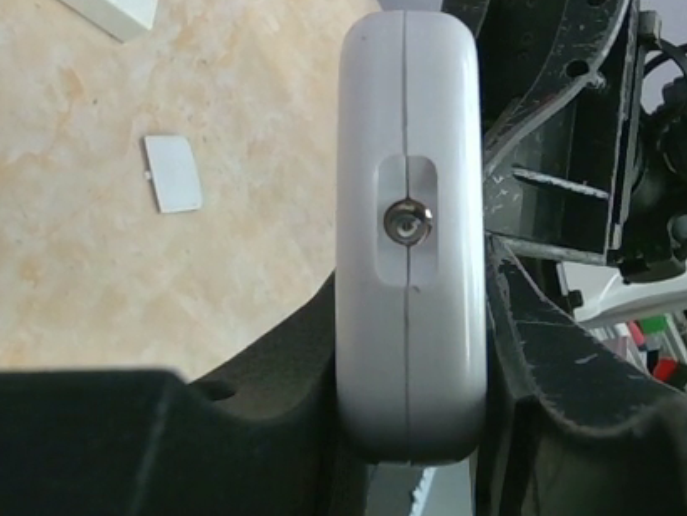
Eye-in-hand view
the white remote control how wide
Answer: 16 mm
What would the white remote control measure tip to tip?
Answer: 52 mm
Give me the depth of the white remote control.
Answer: 80 mm
